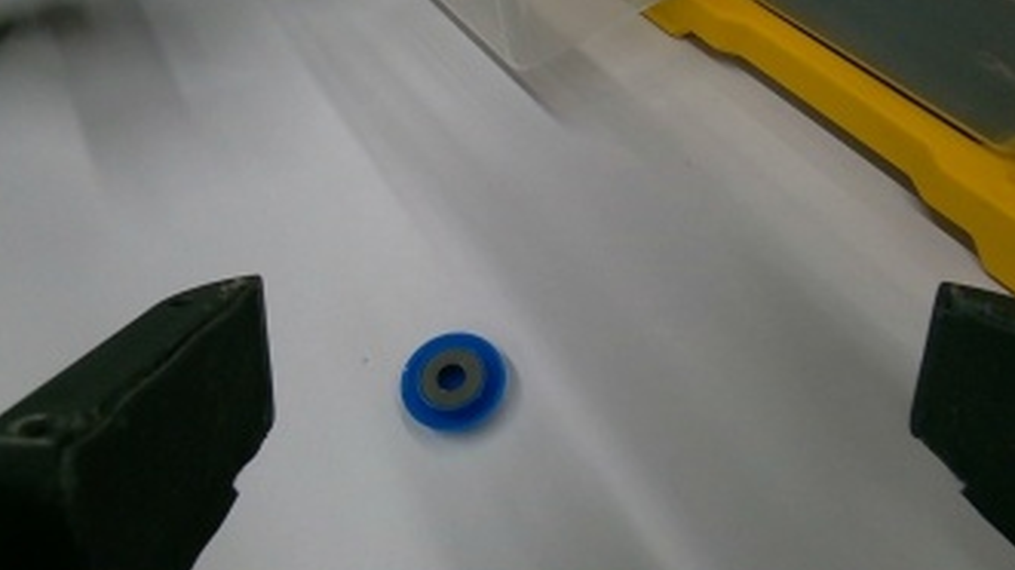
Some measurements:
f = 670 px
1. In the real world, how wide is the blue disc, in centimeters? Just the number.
2.8
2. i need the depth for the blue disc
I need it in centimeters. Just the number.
19.0
